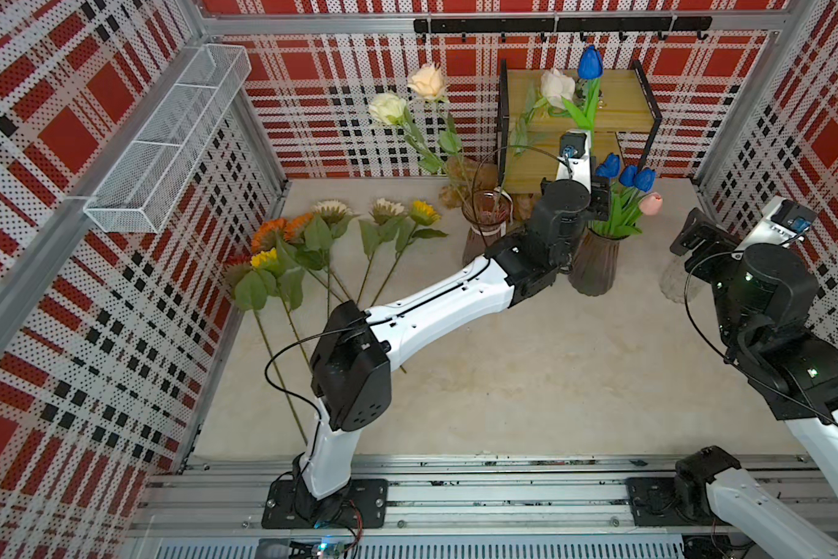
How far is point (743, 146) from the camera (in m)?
1.117
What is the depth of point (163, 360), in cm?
82.4
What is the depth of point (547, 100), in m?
0.818
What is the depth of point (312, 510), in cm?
63.1
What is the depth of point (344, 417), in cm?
48.0
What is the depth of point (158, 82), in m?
0.805
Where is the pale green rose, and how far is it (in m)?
(388, 107), 0.801 m
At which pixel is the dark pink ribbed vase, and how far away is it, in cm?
(596, 277), 96.1 cm
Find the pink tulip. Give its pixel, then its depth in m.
(650, 205), 0.769 m
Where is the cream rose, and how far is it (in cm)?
(429, 81), 78.0 cm
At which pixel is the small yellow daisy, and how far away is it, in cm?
(261, 257), 100.9 cm
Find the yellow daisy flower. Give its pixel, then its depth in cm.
(421, 212), 110.2 cm
